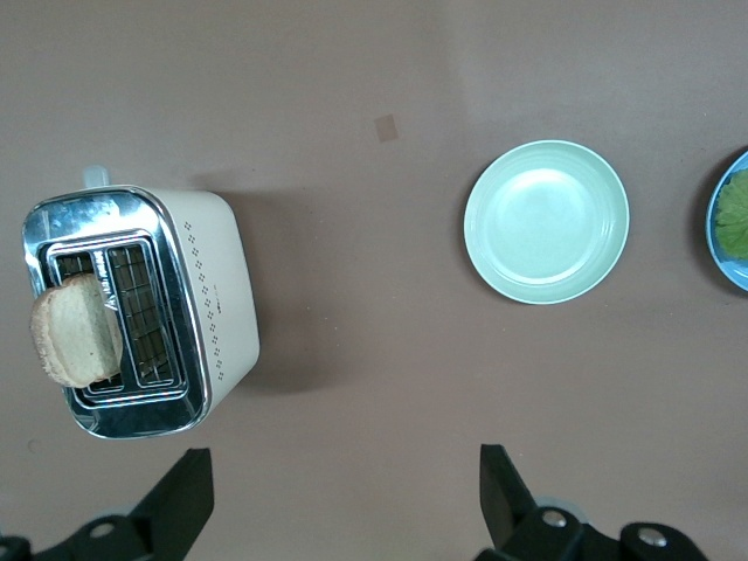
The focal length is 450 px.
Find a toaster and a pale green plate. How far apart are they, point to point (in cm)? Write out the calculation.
Toaster: at (161, 250), depth ≈ 41.6 cm
Pale green plate: at (546, 213), depth ≈ 56.3 cm
Offset in the image plane ≈ 41.3 cm
Depth offset = 56.3 - 41.6 = 14.7 cm
Total distance = √(offset in the image plane² + depth offset²) = √(41.3² + 14.7²) = 43.8 cm
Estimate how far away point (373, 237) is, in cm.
58.5
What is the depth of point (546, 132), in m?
0.552
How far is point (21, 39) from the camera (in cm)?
56.4
